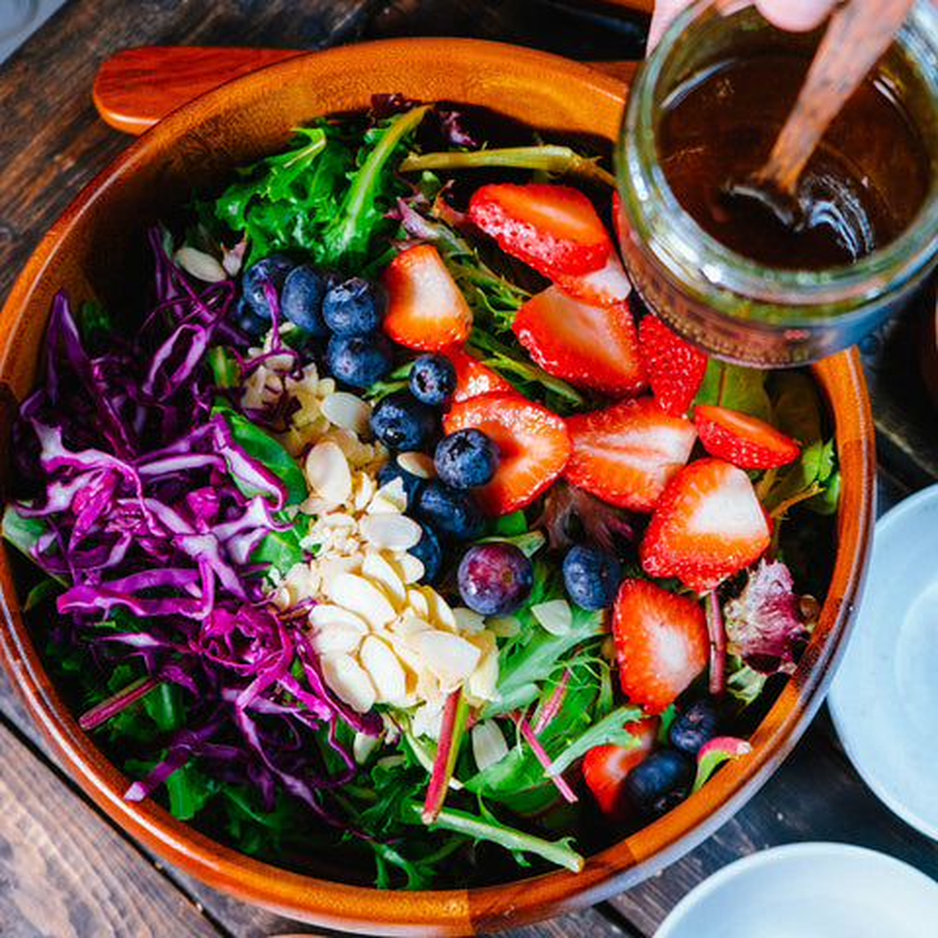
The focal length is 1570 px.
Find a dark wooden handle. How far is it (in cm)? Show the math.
Location: (169, 79)
Opposite edges: (94, 100), (299, 49)
Span in the image = sqrt((299 - 94)^2 + (100 - 49)^2) = 211 px
Real span ≈ 6.1 cm
Depth = focal length * real span / span in the image = 1570 * 6.1 / 211 = 45.4 cm
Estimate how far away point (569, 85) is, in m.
0.427
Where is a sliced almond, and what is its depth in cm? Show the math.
Location: (360, 598)
Opposite edges: (329, 581), (391, 618)
Span in the image = sqrt((391 - 329)^2 + (618 - 581)^2) = 72 px
Real span ≈ 1.9 cm
Depth = focal length * real span / span in the image = 1570 * 1.9 / 72 = 41.4 cm
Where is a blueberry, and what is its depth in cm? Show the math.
Location: (495, 577)
Opposite edges: (466, 602), (522, 554)
Span in the image = sqrt((522 - 466)^2 + (602 - 554)^2) = 74 px
Real span ≈ 1.9 cm
Depth = focal length * real span / span in the image = 1570 * 1.9 / 74 = 40.3 cm
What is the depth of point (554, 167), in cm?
44.0
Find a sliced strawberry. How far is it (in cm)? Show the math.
Location: (542, 225)
Opposite edges: (469, 200), (610, 251)
Span in the image = sqrt((610 - 469)^2 + (251 - 200)^2) = 150 px
Real span ≈ 4.1 cm
Depth = focal length * real span / span in the image = 1570 * 4.1 / 150 = 42.9 cm
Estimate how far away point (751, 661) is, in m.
0.418
